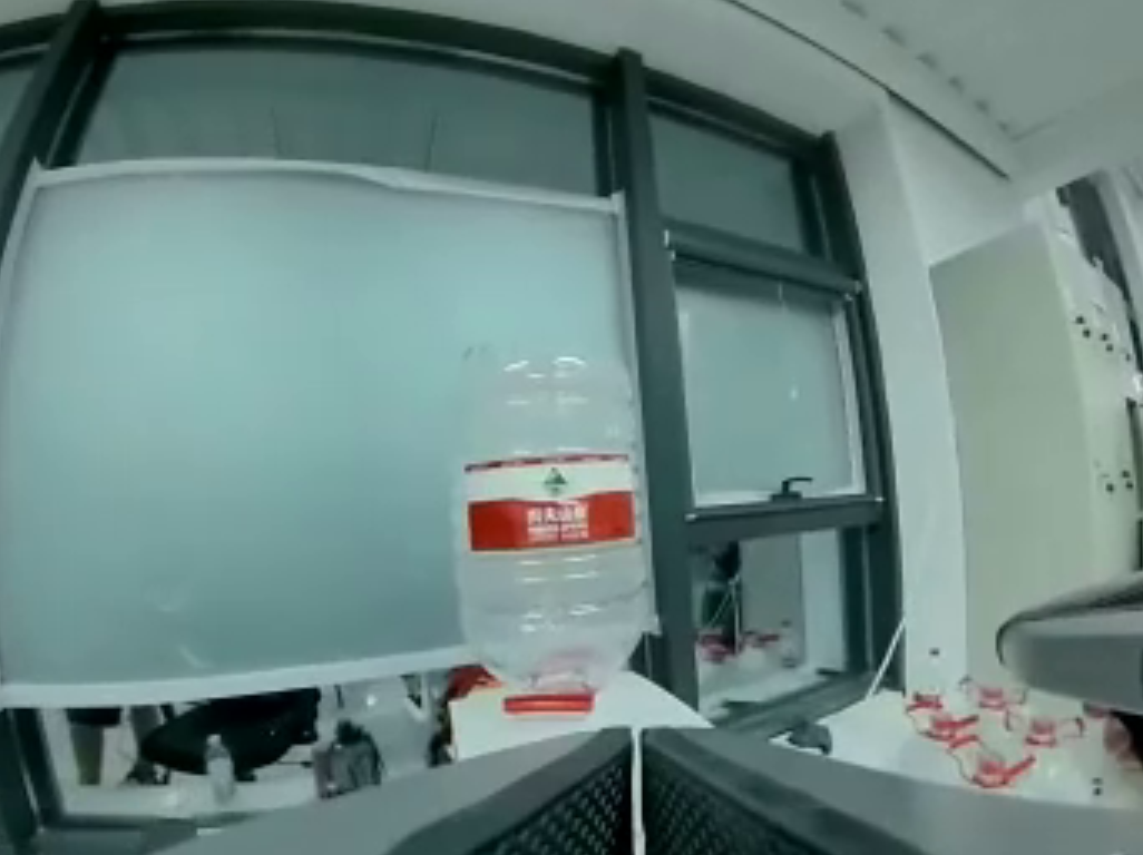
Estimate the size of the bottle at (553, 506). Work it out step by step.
Physical size ≈ 39.9 cm
Edge pixels: (553, 359), (553, 709)
Apparent size = 709 - 359 = 350 px
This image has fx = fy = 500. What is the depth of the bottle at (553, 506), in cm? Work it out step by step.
Depth = focal length × physical size / apparent size = 500 × 39.9 / 350 = 57.0 cm
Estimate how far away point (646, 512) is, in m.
1.267
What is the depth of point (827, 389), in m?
1.663
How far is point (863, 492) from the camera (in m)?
1.664
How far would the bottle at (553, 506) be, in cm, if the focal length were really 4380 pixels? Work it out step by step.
Depth = focal length × physical size / apparent size = 4380 × 39.9 / 350 = 499.3 cm
